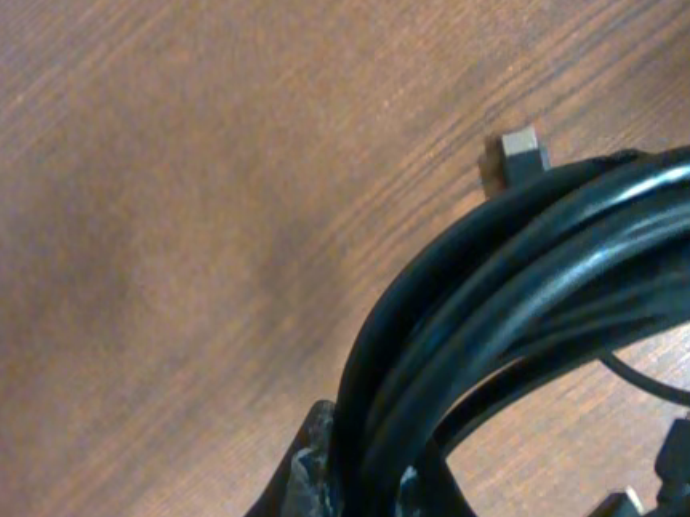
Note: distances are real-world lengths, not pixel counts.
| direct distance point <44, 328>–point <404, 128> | 204 mm |
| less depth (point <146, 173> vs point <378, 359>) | point <378, 359> |
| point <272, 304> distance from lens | 252 mm |
